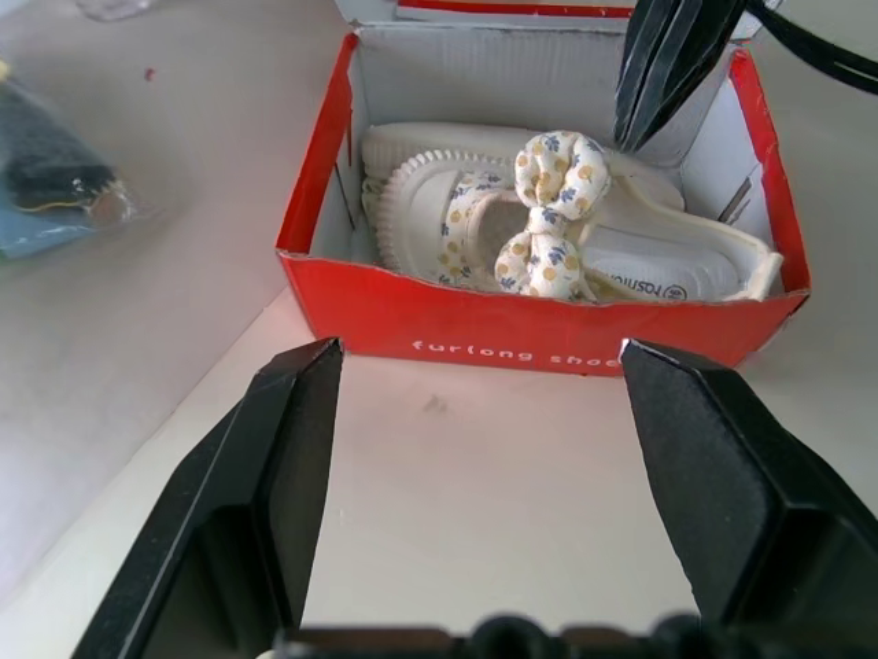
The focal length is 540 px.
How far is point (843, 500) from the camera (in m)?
0.061
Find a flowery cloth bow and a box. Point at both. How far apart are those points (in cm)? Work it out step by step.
Flowery cloth bow: pixel (563, 175), depth ≈ 19.4 cm
Box: pixel (528, 76), depth ≈ 27.0 cm
Difference across the image ≈ 7.3 cm
Depth difference = 27.0 - 19.4 = 7.6 cm
Total distance = √(difference across the image² + depth difference²) = √(7.3² + 7.6²) = 10.5 cm
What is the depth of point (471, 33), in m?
0.257
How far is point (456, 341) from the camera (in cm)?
22.8
